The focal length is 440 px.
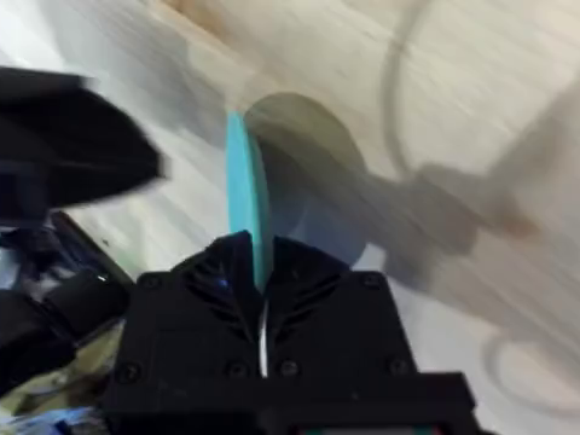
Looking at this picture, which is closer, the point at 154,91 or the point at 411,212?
the point at 411,212

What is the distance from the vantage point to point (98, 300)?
42.3 centimetres

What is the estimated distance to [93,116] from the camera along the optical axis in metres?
0.21

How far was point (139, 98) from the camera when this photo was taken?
0.29 m

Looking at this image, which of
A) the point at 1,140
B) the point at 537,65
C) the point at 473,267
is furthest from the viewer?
the point at 473,267

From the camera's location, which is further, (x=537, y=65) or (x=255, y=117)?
(x=255, y=117)

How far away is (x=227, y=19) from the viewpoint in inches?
8.44

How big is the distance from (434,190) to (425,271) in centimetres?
4.3

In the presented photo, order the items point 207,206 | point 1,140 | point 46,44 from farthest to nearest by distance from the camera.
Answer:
1. point 46,44
2. point 207,206
3. point 1,140

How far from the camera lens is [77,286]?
424 millimetres

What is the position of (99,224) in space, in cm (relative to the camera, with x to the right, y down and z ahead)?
(-18.9, 0.7, 42.8)

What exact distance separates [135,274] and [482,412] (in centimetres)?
31.9

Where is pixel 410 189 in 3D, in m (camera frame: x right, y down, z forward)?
(0.052, -0.013, 0.198)

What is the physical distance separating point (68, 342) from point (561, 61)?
0.41m

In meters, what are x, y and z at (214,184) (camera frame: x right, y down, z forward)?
(-0.049, -0.022, 0.282)

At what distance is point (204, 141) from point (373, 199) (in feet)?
0.38

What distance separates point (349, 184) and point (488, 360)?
10.6cm

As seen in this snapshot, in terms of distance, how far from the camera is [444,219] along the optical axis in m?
0.20

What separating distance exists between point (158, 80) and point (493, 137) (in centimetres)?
19.4

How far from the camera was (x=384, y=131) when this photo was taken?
0.629ft

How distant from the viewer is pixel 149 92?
281 mm

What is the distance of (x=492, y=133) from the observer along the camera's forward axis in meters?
0.17
